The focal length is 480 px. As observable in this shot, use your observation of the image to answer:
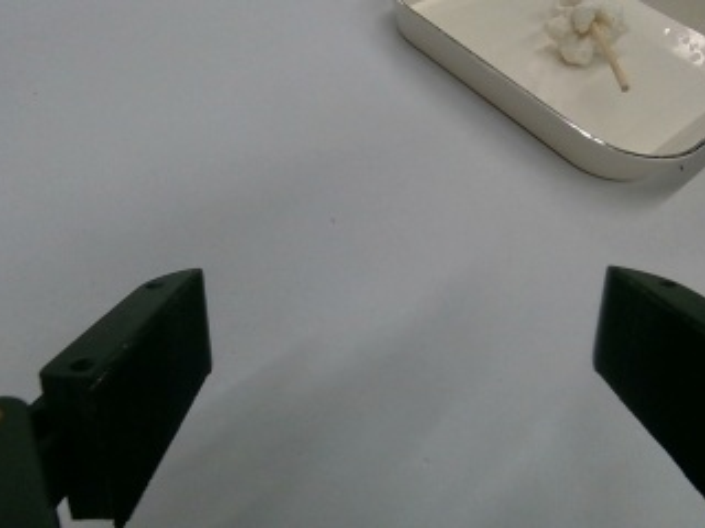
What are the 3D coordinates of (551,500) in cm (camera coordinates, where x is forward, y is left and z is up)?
(11.8, -5.0, -5.9)

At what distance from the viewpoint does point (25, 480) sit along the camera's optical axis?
0.154 feet

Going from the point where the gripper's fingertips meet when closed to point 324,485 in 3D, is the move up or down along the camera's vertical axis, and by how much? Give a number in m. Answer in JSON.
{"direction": "down", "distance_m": 0.046}

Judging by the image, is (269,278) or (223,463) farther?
(269,278)

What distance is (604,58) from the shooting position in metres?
0.22

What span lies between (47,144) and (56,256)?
50 mm

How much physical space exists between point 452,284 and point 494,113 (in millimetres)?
88

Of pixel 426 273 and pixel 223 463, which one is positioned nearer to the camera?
pixel 223 463

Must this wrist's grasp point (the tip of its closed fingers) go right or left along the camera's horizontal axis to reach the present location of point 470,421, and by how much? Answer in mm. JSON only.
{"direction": "right", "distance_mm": 22}

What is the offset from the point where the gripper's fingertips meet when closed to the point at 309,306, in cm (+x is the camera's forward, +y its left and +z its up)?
(2.8, 2.2, -0.5)

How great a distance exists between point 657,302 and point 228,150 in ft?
0.47

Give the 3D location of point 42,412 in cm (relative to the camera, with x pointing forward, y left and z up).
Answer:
(6.1, 4.0, -1.9)

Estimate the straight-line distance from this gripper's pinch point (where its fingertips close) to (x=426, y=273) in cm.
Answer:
4.1

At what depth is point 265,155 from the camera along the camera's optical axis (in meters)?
0.17

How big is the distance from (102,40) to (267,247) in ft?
0.42

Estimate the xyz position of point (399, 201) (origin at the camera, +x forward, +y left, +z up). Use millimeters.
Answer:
(167, -16, 22)

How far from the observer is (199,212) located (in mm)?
157

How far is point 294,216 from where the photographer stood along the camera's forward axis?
15.9 centimetres

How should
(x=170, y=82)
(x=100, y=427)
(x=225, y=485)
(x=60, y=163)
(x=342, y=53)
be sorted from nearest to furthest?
(x=100, y=427) → (x=225, y=485) → (x=60, y=163) → (x=170, y=82) → (x=342, y=53)

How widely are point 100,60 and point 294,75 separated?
0.08 metres

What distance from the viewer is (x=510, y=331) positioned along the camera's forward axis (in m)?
0.14

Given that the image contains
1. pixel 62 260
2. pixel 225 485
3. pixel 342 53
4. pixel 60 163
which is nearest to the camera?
pixel 225 485

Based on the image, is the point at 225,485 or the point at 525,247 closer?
the point at 225,485

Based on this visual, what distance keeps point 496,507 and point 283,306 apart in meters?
0.08

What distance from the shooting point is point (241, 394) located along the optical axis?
12.5 cm

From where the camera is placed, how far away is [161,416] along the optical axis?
0.08 meters

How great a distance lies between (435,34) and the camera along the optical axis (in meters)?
0.20
